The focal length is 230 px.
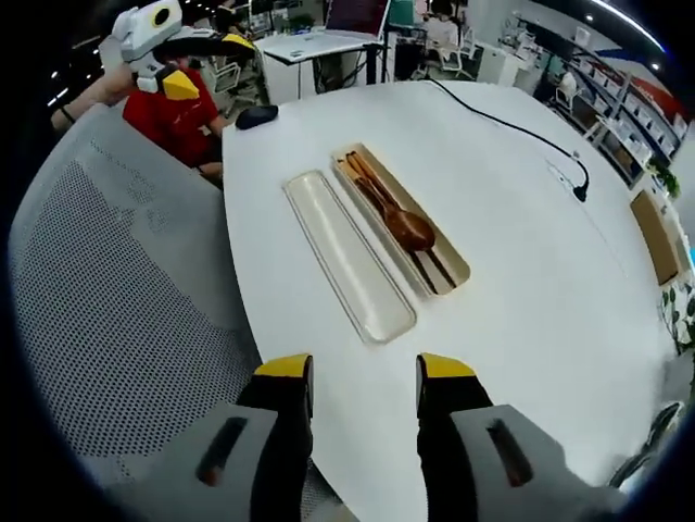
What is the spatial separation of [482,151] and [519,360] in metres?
0.34

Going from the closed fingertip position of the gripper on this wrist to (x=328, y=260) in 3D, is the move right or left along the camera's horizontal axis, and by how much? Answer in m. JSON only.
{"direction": "left", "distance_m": 0.043}

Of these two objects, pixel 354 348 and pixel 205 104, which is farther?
pixel 205 104

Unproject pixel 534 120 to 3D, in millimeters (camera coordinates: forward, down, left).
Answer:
(472, -428, -558)

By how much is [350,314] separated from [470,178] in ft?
0.86

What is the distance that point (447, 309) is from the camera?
21.0cm

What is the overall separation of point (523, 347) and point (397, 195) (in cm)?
22.9

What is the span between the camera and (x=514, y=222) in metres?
0.26

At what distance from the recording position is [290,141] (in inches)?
13.96

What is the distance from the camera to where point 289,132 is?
37.3cm

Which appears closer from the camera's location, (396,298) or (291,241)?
(396,298)

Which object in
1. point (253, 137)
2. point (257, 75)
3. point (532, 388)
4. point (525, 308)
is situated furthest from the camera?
point (257, 75)

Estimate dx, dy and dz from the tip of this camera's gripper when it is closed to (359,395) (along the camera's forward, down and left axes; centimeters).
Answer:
(4.6, 6.7, 1.1)

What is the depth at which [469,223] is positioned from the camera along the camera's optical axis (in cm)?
26.2

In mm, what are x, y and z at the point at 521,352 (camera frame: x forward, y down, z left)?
(181, 103, -171)

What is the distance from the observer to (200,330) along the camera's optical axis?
176mm

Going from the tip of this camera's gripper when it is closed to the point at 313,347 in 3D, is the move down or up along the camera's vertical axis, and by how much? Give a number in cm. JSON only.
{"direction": "down", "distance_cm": 2.9}

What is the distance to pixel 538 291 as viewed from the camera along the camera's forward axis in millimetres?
213

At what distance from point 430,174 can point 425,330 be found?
0.22 metres

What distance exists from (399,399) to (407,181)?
0.26m

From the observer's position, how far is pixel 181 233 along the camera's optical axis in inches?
7.85

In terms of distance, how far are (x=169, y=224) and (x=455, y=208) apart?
1.116 feet

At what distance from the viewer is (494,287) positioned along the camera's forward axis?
0.22 meters

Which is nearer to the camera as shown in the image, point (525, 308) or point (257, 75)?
point (525, 308)

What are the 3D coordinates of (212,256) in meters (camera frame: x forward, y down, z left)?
(0.237, 0.002, 0.177)

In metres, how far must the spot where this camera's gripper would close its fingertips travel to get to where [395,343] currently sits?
0.08

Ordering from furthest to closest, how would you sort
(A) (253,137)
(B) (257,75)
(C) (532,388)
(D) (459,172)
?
(B) (257,75) > (A) (253,137) > (D) (459,172) > (C) (532,388)
